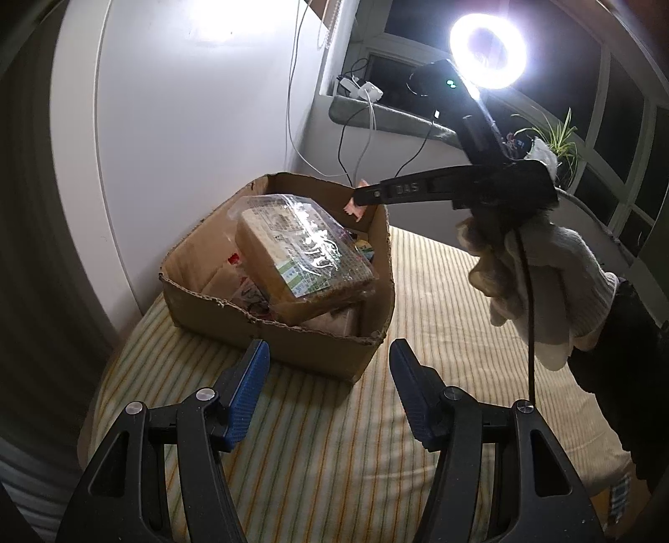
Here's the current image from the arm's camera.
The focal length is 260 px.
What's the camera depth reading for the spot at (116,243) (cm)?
15.3

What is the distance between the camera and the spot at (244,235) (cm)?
18.4

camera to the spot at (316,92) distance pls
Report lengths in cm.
55.8

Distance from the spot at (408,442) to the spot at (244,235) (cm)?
19.8

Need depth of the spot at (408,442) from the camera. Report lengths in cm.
15.5

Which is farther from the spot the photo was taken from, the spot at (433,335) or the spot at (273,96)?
spot at (273,96)

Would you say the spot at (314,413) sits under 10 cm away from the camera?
Nope

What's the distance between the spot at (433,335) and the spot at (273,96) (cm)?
42.9

